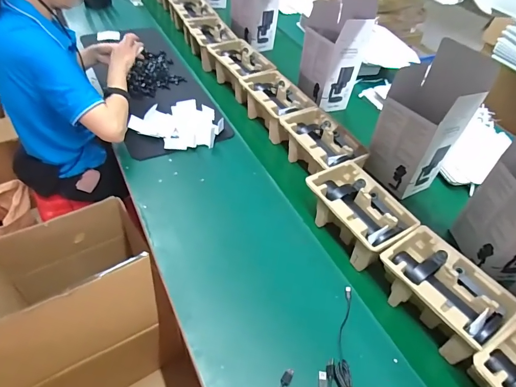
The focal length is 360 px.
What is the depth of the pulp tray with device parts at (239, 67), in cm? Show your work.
Edges: (206, 49), (276, 68)
Real size ≈ 25.3 cm
Size in pixels = √((276 - 206)² + (68 - 49)²) = 73 px
Distance = focal length × real size / size in pixels = 360 × 25.3 / 73 = 124.8 cm
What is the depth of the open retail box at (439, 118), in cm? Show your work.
Edges: (466, 46), (380, 183)
Real size ≈ 40.5 cm
Size in pixels = √((466 - 380)² + (183 - 46)²) = 162 px
Distance = focal length × real size / size in pixels = 360 × 40.5 / 162 = 90.0 cm
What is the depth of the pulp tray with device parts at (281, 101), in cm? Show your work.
Edges: (240, 81), (315, 106)
Real size ≈ 24.4 cm
Size in pixels = √((315 - 240)² + (106 - 81)²) = 79 px
Distance = focal length × real size / size in pixels = 360 × 24.4 / 79 = 111.2 cm
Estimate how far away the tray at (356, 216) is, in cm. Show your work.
Edges: (318, 172), (386, 249)
Real size ≈ 23.7 cm
Size in pixels = √((386 - 318)² + (249 - 172)²) = 103 px
Distance = focal length × real size / size in pixels = 360 × 23.7 / 103 = 82.8 cm
